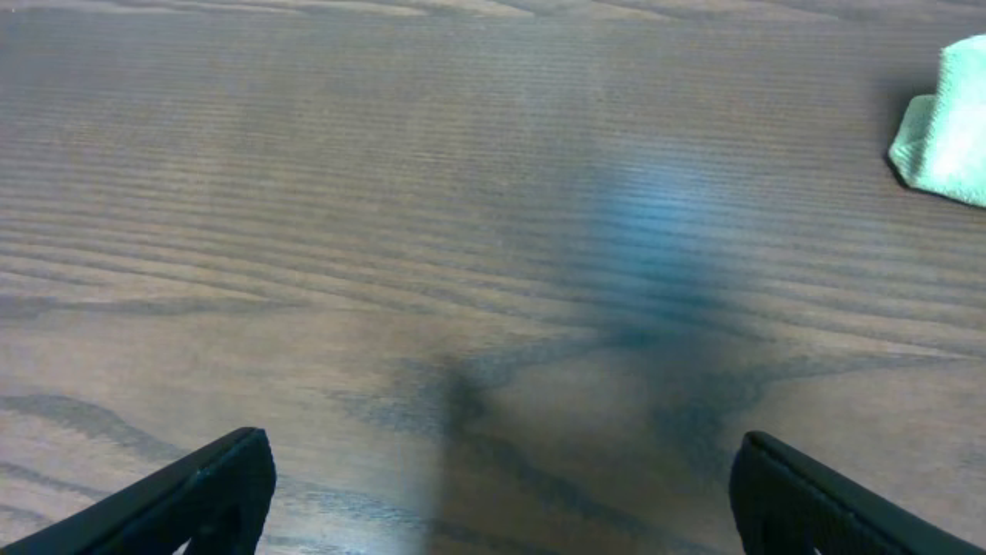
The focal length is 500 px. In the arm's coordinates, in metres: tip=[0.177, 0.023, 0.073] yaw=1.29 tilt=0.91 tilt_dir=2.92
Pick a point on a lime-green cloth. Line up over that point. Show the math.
Lime-green cloth: pixel (940, 144)
Going straight down, the gripper lands at: (511, 485)
Offset right in the image ≈ 0.178 m
Offset up in the image ≈ 0.130 m
Image right, in the arm's axes = (cos(yaw), sin(yaw)) = (cos(1.29), sin(1.29)) = (0.277, 0.961)
Image up, in the arm's axes = (-sin(yaw), cos(yaw)) = (-0.961, 0.277)
Move = offset right × image right + offset up × image up = 0.178 × (0.277, 0.961) + 0.130 × (-0.961, 0.277) = (-0.076, 0.207) m
Target = tip + move = (0.177, 0.023) + (-0.076, 0.207) = (0.101, 0.230) m
Distance to move = √((-0.076)² + 0.207²) = 0.221 m
Lined up to begin with (within 0.02 m)? 0.221 ≥ 0.02, so no
